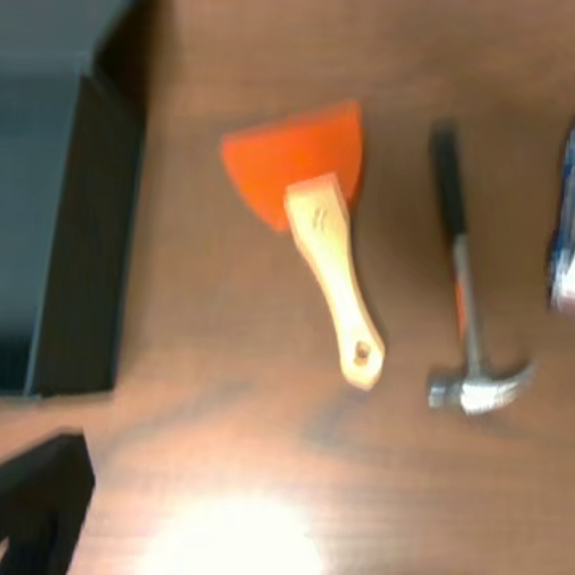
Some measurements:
If the centre marker had to be moved to sit on the hammer at x=478, y=390, should the marker go left or right? Answer: right
With x counting up from the image's left edge, would assigning the hammer at x=478, y=390's x to the orange blade at x=294, y=150 by mistake give an x that is too large or too small? Answer: too large
Cropping in from just one edge, from which edge, top or bottom, would the orange blade at x=294, y=150 survive longer than the hammer at x=478, y=390? Answer: bottom
